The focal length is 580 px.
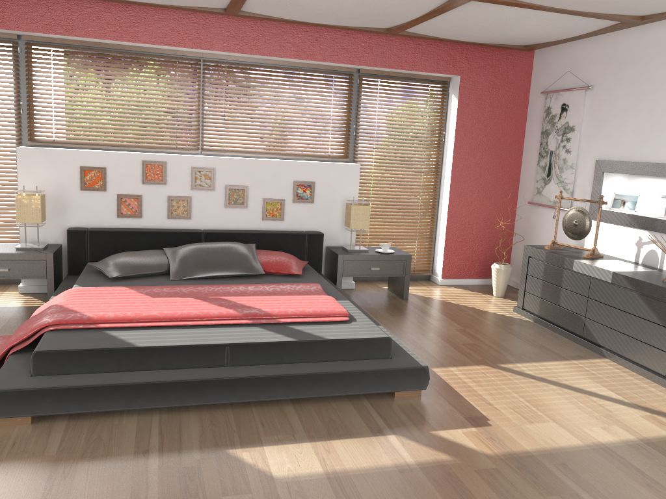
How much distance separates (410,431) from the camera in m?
2.82

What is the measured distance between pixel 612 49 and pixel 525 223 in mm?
1832

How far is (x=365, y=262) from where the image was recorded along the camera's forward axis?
16.9 feet

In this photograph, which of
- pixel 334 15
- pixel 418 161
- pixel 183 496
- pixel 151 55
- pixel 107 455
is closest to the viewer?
pixel 183 496

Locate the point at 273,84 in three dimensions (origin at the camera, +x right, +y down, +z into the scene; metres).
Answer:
(-0.55, -1.53, 5.32)

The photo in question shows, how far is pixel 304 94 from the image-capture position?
542 cm

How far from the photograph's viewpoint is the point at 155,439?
2.61m

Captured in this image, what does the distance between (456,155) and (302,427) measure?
375 centimetres

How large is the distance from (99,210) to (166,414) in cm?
258

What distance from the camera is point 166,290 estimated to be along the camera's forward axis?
3.85 m

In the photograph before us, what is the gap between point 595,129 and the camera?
4.97 m

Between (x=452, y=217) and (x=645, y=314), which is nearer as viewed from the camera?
(x=645, y=314)

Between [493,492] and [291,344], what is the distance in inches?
49.2

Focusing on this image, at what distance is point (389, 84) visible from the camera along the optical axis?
5697 millimetres

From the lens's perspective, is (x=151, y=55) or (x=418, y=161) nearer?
(x=151, y=55)

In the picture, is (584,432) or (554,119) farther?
(554,119)

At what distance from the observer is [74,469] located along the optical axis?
7.68ft

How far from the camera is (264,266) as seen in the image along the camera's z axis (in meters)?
4.59

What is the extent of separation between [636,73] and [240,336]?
372 cm

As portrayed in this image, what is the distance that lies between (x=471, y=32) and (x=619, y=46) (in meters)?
1.22

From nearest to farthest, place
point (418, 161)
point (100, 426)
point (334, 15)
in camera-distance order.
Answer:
1. point (100, 426)
2. point (334, 15)
3. point (418, 161)

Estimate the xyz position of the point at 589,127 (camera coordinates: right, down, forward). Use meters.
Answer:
(2.24, -1.07, 5.04)

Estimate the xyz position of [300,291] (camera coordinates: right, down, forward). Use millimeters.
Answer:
(-226, 294, 4045)
